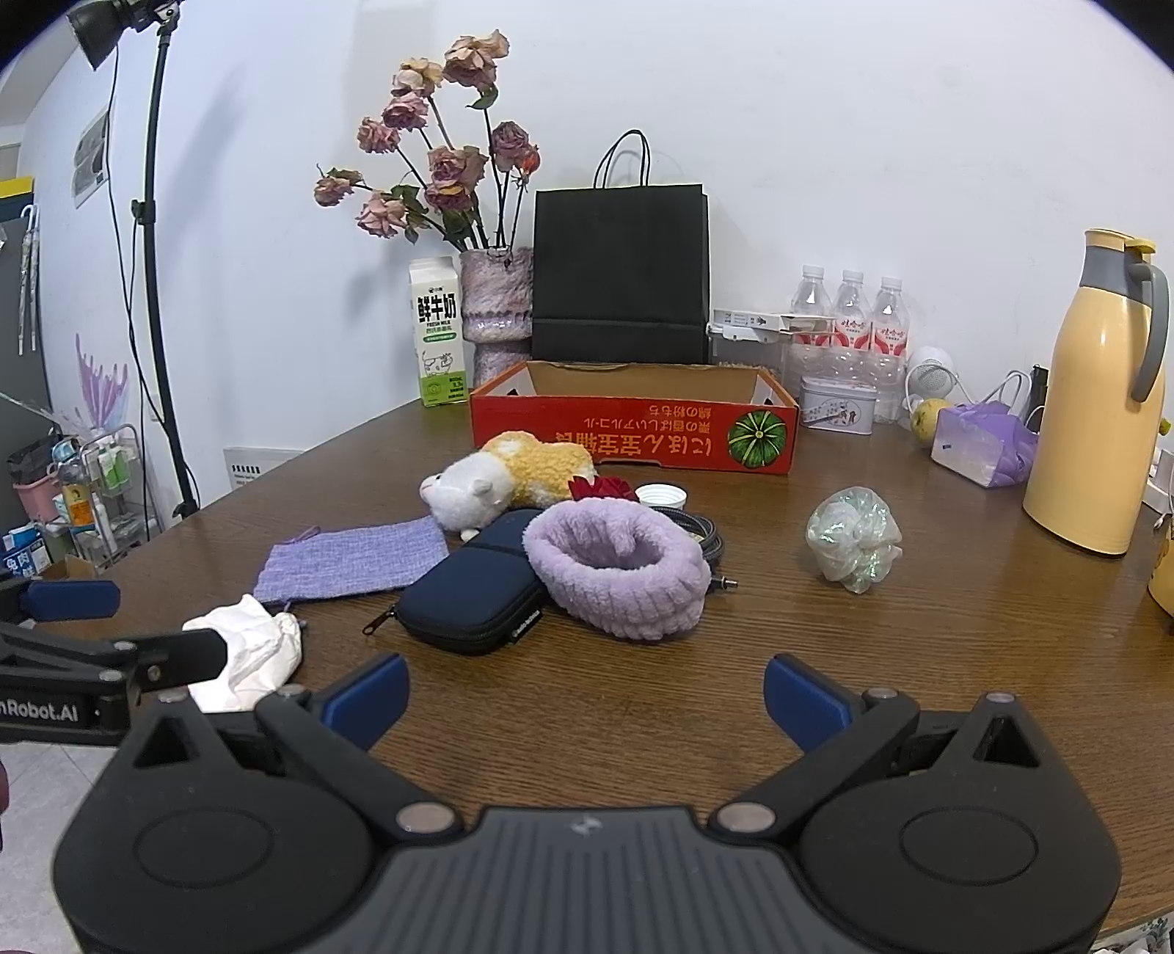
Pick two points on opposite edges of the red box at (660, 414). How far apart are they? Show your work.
Real size ≈ 32.0 cm
Edges: (471, 404), (796, 422)
Size in pixels = sqrt((796 - 471)^2 + (422 - 404)^2) = 325 px
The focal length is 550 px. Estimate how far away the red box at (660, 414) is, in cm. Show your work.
Depth = focal length * real size / size in pixels = 550 * 32.0 / 325 = 54.2 cm
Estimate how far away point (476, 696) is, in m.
0.26
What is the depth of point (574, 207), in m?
0.68
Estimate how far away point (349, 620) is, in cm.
30.9
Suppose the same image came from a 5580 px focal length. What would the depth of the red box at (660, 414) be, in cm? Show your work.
Depth = focal length * real size / size in pixels = 5580 * 32.0 / 325 = 549.4 cm
